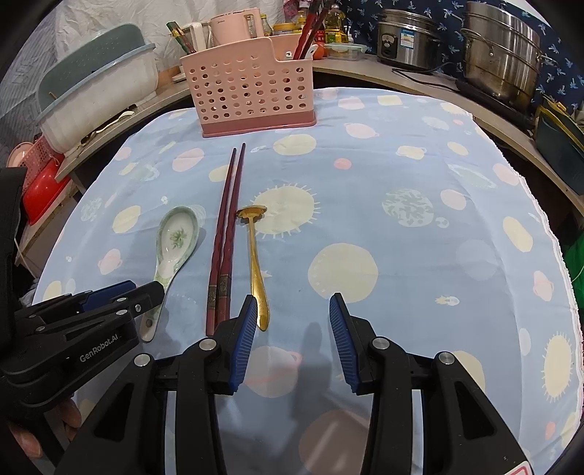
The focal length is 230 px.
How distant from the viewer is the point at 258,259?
177 mm

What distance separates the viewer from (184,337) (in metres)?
0.143

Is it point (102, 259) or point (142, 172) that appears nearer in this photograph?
point (102, 259)

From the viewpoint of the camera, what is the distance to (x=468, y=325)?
11.8cm

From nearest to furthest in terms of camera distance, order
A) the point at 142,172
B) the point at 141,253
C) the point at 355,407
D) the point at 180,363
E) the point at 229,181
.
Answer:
the point at 180,363 < the point at 355,407 < the point at 141,253 < the point at 229,181 < the point at 142,172

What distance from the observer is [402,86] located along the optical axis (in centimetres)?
40.5

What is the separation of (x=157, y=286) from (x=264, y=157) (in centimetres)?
18.9

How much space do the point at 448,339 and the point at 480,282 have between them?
58mm

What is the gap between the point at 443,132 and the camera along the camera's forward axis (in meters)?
0.262

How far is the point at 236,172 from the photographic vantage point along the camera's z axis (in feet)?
0.806

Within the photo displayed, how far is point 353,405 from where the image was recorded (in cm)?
10.6

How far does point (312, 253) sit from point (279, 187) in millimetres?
86

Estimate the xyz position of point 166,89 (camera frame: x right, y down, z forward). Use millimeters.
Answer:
(-410, -503, 513)

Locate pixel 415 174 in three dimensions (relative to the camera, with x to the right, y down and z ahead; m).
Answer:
(0.134, -0.079, 0.215)

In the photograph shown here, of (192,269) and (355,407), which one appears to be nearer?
(355,407)

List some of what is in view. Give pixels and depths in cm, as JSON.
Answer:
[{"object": "pink basket", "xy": [252, 91], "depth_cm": 25.9}, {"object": "dark red chopsticks", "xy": [225, 241], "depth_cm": 18.8}, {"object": "gold spoon", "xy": [257, 270], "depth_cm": 16.9}]

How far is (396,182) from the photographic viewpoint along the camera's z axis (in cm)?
21.1

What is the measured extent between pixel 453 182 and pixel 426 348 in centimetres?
18.5
